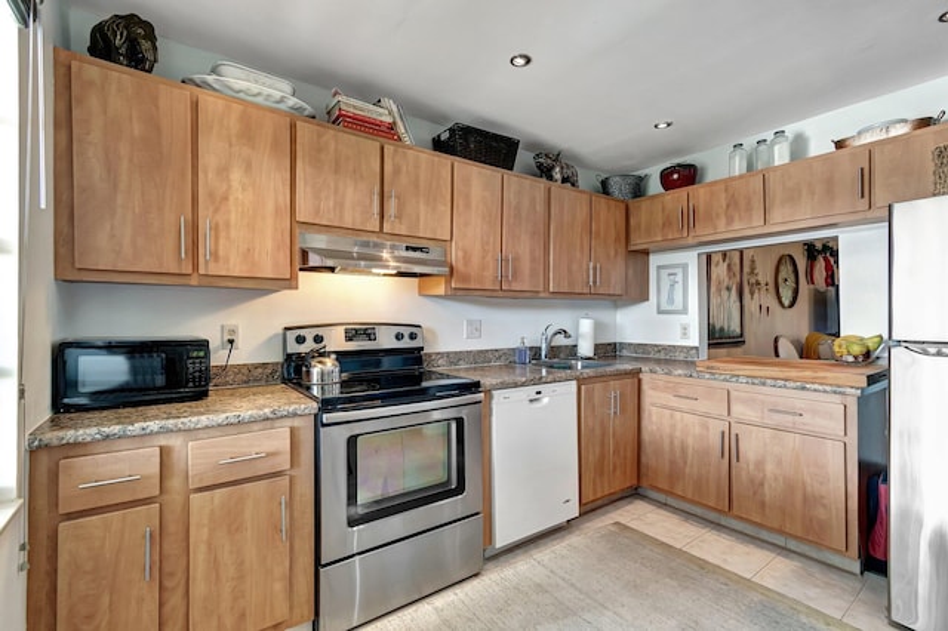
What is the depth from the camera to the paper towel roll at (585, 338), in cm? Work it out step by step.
Edge pixels: (586, 317), (585, 358)
Physical size parallel to the image plane ~ 32.4 cm
Apparent size = sqrt((586 - 585)**2 + (358 - 317)**2) = 41 px
Focal length ~ 430 px
Depth = focal length * physical size / apparent size = 430 * 32.4 / 41 = 339.8 cm
